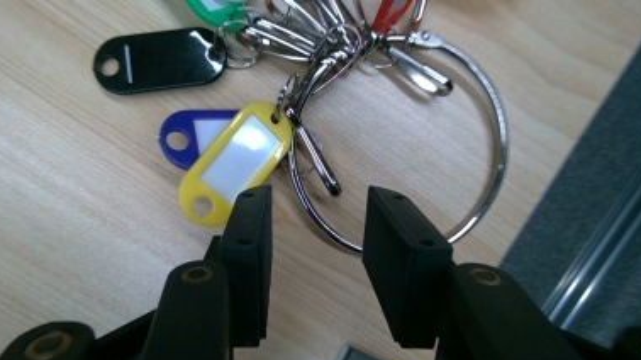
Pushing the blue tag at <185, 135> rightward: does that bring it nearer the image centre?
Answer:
Yes
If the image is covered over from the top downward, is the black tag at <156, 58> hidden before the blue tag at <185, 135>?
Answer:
Yes
